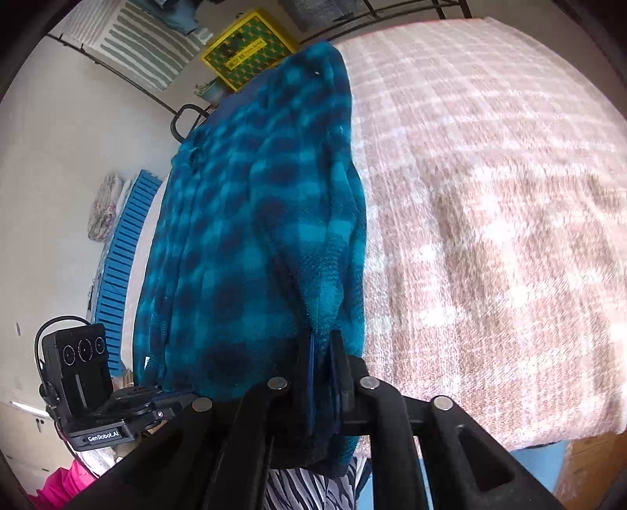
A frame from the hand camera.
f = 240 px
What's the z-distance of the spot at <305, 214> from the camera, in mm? The camera is 165 mm from the spot at <305, 214>.
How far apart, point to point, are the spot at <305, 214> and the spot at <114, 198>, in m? Estimated: 2.435 m.
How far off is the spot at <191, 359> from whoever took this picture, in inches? It's about 8.0 in away.
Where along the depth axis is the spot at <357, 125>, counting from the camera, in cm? I'd estimate 20.2 cm.
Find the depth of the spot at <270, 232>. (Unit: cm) It's about 17.3 cm away.
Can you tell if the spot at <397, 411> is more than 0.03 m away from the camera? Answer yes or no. Yes
